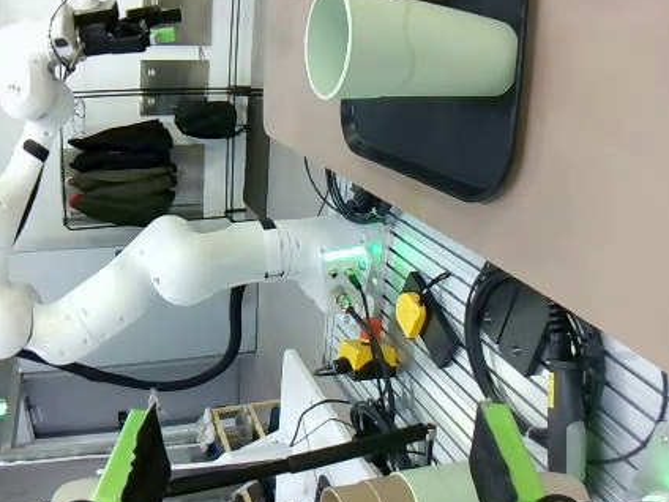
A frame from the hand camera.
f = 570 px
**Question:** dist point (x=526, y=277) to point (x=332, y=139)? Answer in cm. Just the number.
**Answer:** 43.2

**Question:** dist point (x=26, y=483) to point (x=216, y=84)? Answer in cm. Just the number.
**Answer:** 321.3

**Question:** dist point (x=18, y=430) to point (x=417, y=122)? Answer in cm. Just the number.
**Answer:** 476.6

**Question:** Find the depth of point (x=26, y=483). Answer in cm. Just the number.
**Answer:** 313.7

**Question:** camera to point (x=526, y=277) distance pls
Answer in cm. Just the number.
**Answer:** 45.5

